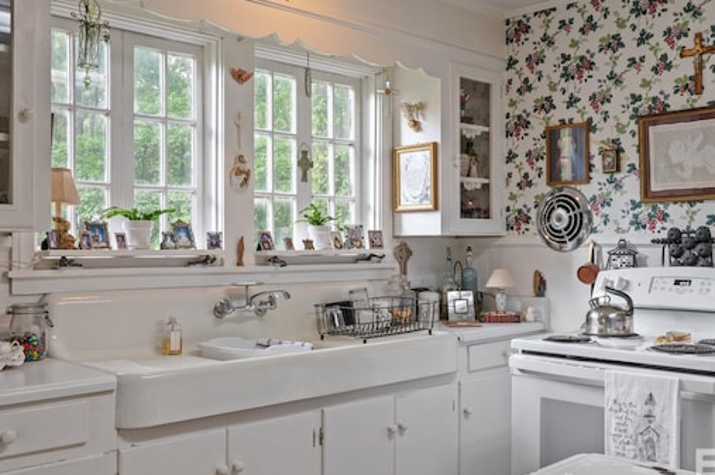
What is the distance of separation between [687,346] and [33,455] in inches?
90.7

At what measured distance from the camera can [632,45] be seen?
12.1 feet

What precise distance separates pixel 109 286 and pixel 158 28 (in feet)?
3.58

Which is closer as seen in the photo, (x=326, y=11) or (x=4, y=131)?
(x=4, y=131)

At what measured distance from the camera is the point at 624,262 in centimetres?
364

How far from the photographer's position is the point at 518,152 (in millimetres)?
4180

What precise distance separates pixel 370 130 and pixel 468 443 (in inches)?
65.4

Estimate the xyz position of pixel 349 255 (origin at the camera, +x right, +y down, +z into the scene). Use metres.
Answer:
(-0.04, 0.09, 3.82)

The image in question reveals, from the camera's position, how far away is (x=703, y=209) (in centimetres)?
343

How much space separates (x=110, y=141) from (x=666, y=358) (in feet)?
7.52

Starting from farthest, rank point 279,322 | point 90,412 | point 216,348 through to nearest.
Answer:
1. point 279,322
2. point 216,348
3. point 90,412

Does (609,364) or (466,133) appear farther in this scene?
(466,133)

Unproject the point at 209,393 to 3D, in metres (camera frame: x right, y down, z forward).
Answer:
(-0.48, 0.51, 2.52)

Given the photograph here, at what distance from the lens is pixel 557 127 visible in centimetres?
398

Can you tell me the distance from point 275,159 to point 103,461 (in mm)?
1763

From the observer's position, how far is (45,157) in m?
2.50

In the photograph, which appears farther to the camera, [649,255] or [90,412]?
[649,255]

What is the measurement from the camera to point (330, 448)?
2.91 m

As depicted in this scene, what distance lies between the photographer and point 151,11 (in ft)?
9.37

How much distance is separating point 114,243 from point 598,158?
2.32m

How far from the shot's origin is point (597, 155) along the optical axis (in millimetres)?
3830

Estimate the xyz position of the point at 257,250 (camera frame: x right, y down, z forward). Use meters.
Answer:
(-0.45, 0.06, 3.48)

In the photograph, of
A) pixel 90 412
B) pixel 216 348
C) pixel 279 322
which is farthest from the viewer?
pixel 279 322
